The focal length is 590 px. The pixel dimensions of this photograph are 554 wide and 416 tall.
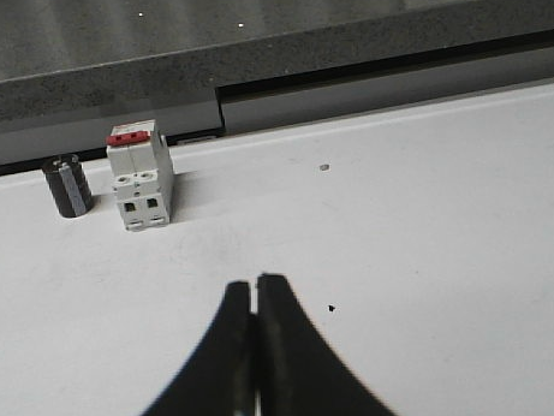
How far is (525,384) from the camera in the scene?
0.307 meters

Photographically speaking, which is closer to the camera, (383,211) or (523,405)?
(523,405)

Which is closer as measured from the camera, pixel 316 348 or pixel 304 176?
pixel 316 348

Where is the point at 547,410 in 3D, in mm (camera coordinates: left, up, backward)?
(-126, -94, -294)

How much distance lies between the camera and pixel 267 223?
0.451 m

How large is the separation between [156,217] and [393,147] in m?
0.212

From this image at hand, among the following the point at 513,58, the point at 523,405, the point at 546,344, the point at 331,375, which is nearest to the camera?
the point at 331,375

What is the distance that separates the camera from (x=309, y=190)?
47.9 centimetres

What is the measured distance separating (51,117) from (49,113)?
2.6cm

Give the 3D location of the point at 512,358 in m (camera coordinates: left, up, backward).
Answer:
(-0.121, -0.077, -0.321)

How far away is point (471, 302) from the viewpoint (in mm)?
357

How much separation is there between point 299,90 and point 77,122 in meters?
0.218

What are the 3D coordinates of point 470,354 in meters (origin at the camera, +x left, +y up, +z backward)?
(-0.102, -0.076, -0.326)

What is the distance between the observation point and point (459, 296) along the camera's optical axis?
1.188 ft

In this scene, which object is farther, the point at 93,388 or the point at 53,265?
the point at 53,265

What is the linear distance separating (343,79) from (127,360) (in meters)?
0.335

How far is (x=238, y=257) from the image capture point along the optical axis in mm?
420

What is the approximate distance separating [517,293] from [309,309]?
121mm

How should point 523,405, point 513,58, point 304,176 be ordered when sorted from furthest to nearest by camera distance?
point 513,58 > point 304,176 > point 523,405

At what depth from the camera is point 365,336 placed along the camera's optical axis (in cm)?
34.6

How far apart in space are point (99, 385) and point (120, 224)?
0.161m

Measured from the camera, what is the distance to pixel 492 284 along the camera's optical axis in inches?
14.46

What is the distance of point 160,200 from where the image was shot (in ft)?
1.481
